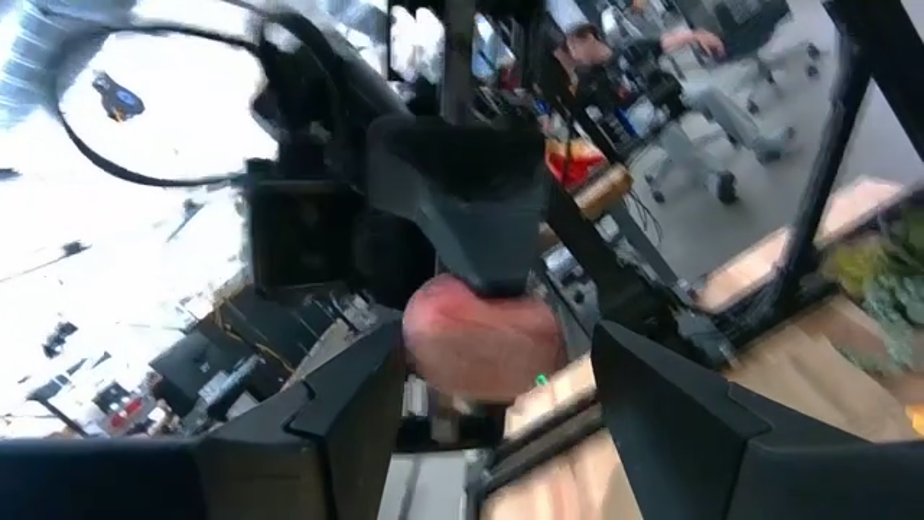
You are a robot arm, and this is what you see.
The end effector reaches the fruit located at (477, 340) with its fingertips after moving 0.7 centimeters to the left, 0.2 centimeters up and 0.1 centimeters back.
